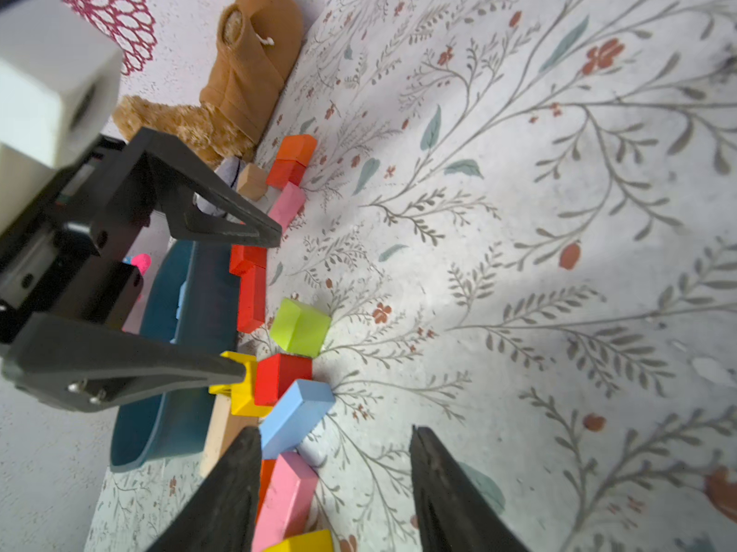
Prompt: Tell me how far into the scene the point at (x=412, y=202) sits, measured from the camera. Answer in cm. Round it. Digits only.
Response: 21

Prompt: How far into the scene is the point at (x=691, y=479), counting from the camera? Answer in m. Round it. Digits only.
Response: 0.10

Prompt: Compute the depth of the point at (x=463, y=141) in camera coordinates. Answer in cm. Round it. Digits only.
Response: 20

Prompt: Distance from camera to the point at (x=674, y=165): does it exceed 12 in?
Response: no

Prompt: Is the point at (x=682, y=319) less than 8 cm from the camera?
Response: no

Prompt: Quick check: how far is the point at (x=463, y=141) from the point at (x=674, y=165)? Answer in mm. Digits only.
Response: 99

